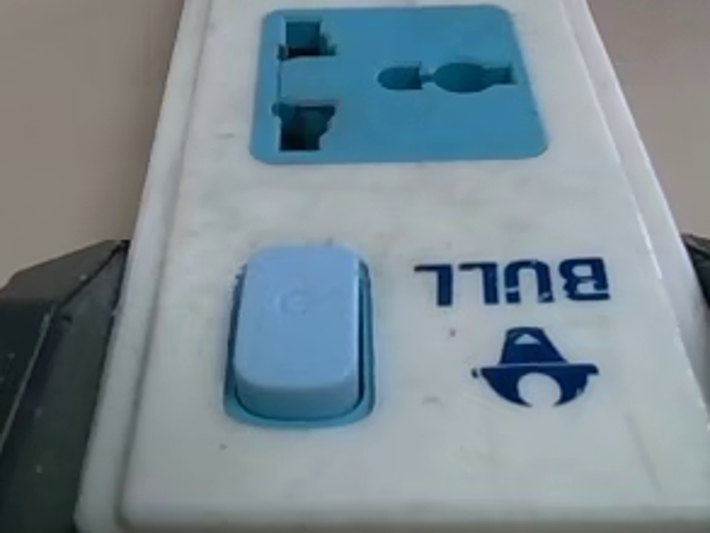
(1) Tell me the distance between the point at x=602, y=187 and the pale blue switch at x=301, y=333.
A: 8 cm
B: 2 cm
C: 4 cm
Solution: C: 4 cm
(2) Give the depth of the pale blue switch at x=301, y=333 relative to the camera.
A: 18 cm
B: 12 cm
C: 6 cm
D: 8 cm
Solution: D: 8 cm
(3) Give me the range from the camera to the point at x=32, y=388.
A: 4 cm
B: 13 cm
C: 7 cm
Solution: C: 7 cm
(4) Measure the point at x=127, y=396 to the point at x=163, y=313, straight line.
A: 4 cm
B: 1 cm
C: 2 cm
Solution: B: 1 cm
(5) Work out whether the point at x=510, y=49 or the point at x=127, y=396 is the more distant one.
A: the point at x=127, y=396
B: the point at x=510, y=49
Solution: B: the point at x=510, y=49
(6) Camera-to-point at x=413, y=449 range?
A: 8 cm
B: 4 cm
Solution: A: 8 cm
